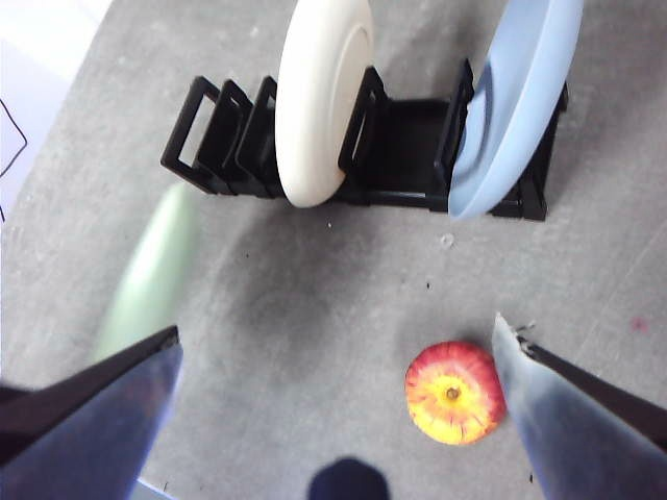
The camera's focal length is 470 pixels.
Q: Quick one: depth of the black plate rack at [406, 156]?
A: The camera's distance to the black plate rack at [406, 156] comes out to 18.0 inches.
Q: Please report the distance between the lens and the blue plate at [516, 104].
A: Along the camera's viewing axis, the blue plate at [516, 104] is 10.0 inches out.
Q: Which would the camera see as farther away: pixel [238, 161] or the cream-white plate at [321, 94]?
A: Of pixel [238, 161] and the cream-white plate at [321, 94], the one farther from the camera is pixel [238, 161].
